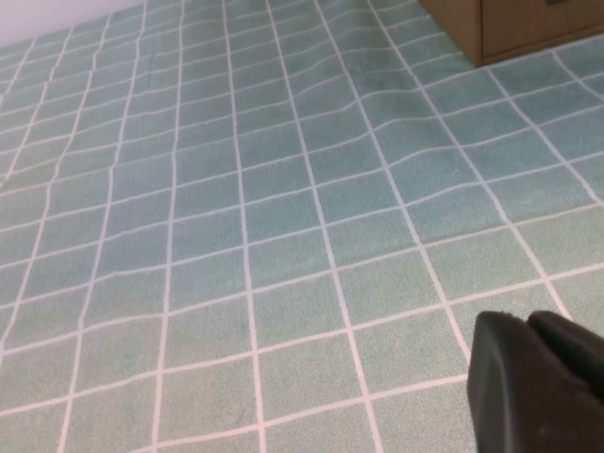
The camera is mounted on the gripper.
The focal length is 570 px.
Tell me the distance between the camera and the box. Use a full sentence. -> From the lens, the box is about 39 cm away.
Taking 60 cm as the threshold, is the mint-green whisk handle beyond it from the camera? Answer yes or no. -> I can't spot any mint-green whisk handle.
